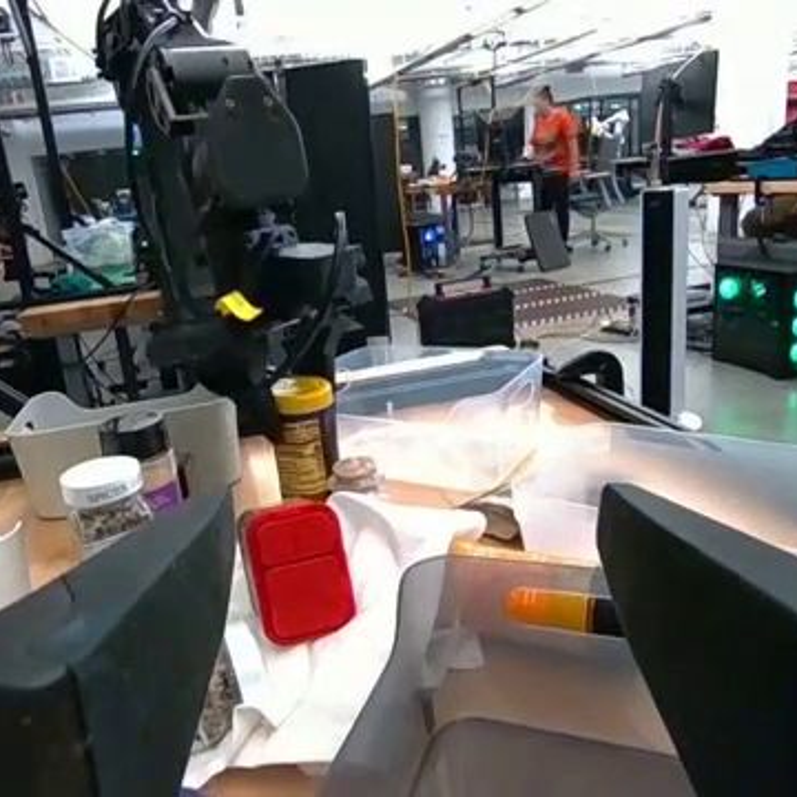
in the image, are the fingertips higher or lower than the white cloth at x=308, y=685 higher
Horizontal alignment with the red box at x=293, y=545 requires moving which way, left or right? left
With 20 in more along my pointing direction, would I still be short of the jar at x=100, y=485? no
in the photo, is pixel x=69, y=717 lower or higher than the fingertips lower
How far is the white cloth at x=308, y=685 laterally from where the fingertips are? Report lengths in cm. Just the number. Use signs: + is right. -3.0
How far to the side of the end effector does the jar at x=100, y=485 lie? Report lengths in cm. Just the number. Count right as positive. -14.9
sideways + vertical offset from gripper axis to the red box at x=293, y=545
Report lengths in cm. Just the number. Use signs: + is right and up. -3.9, -14.0
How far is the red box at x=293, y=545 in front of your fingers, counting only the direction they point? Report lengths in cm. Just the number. 21.6
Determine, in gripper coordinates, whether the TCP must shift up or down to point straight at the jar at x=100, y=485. down
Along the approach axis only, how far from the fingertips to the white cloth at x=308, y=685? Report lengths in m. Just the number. 0.169
